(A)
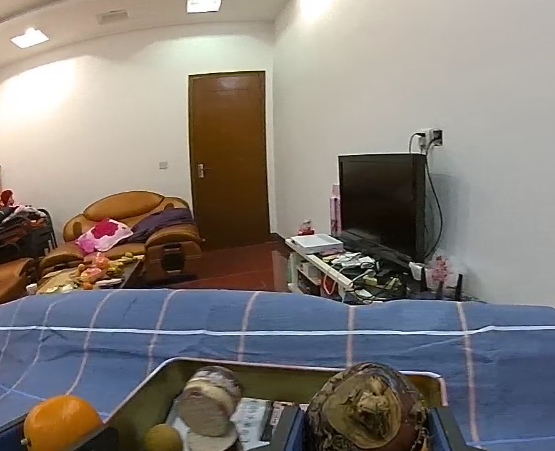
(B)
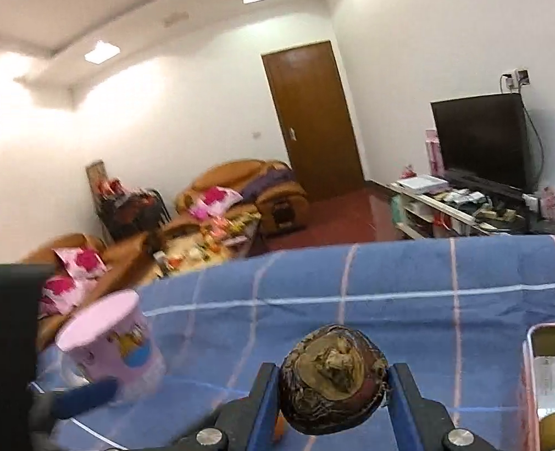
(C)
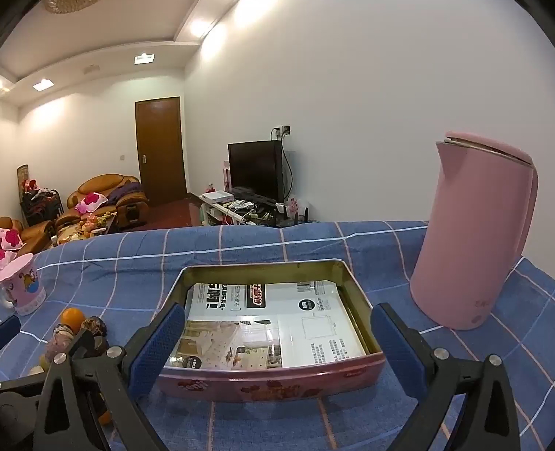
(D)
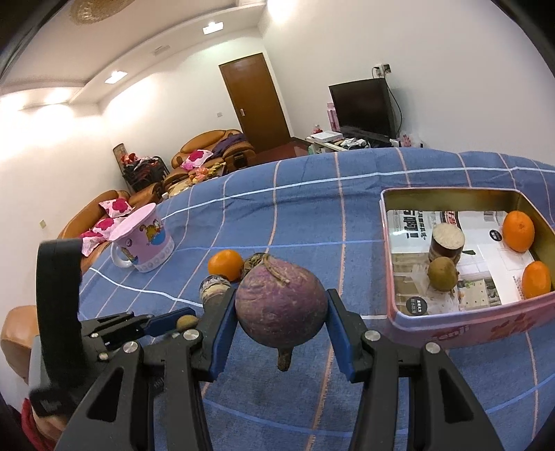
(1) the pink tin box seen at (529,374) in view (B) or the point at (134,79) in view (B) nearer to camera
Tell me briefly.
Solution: It's the pink tin box seen at (529,374) in view (B).
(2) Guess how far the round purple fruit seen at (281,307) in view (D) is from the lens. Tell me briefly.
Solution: Approximately 0.09 m.
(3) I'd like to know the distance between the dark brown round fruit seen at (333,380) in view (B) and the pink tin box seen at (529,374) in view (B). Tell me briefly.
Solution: roughly 0.11 m
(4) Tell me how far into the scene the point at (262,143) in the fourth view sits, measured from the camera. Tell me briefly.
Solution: 3.96 m.
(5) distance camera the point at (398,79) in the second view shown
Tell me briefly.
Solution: Roughly 2.54 m.
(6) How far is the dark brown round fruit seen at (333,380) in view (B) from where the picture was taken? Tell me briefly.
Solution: Its depth is about 0.10 m.
